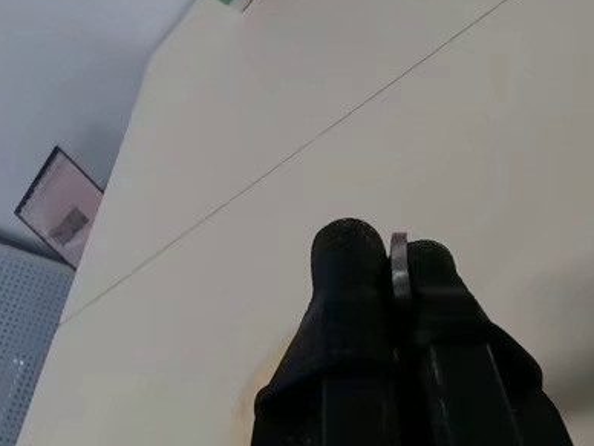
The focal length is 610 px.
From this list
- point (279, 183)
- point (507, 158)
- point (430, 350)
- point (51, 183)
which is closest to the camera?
point (430, 350)

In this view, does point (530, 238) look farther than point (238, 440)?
No

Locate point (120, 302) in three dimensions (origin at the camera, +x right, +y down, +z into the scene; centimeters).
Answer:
(-14.5, 6.6, 50.6)

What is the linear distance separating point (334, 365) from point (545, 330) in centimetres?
10.3

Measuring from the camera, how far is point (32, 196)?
1128 mm

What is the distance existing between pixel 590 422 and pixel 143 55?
0.832m

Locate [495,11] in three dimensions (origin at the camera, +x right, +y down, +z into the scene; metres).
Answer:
(0.074, -0.078, 0.221)

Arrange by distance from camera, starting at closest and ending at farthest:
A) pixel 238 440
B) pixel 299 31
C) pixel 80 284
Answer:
pixel 238 440, pixel 299 31, pixel 80 284

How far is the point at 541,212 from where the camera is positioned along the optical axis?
0.541 feet

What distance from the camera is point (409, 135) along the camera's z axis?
0.236 m

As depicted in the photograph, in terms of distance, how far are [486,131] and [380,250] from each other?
0.392 ft

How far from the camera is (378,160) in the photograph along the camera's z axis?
0.811ft

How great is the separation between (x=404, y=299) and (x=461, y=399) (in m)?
0.022

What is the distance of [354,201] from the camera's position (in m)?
0.250

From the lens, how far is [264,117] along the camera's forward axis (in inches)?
15.05

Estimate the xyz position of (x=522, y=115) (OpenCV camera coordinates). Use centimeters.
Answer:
(7.1, -3.4, 18.6)

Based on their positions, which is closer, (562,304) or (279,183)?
(562,304)

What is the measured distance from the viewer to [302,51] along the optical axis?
0.372m

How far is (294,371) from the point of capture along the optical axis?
0.067 metres

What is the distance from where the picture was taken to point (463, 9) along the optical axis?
239mm

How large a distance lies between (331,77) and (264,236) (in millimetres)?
91

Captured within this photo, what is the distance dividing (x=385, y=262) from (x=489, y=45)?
5.95 inches

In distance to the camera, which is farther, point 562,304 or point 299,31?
point 299,31
